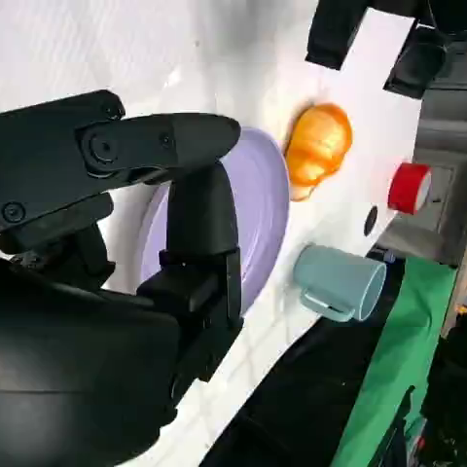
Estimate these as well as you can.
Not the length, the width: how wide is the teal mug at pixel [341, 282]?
I'd estimate 0.112 metres.
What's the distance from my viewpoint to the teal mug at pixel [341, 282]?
I'd say 0.457 metres.
